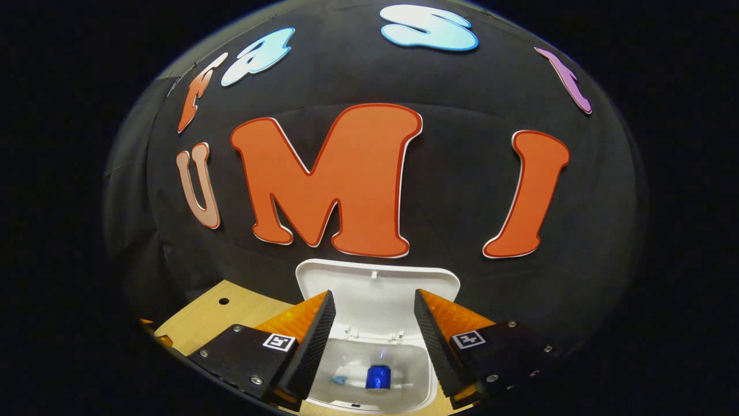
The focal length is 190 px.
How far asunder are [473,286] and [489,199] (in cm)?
25.8

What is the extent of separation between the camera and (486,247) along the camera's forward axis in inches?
11.83

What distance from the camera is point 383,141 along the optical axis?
0.242m

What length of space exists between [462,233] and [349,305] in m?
0.230

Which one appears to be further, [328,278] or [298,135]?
[298,135]

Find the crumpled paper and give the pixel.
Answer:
[339, 380]

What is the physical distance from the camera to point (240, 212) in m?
0.351

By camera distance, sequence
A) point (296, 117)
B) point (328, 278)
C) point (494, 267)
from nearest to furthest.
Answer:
point (328, 278)
point (296, 117)
point (494, 267)

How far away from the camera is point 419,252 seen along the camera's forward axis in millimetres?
329

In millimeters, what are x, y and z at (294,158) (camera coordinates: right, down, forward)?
(-124, -100, 269)

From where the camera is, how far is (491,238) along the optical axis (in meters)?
0.293

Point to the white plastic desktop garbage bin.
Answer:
[424,381]

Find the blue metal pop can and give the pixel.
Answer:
[378, 377]

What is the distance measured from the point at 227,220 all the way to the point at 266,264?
0.174 metres

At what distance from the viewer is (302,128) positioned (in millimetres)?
249

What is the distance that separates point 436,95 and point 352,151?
160 mm

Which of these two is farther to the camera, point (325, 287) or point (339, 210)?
point (339, 210)

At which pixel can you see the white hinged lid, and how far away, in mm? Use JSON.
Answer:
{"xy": [375, 292], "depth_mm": 189}

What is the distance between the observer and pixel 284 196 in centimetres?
30.3

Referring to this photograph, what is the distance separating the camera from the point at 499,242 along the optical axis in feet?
0.955

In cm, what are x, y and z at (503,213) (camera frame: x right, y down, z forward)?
(23.5, 0.1, 26.6)
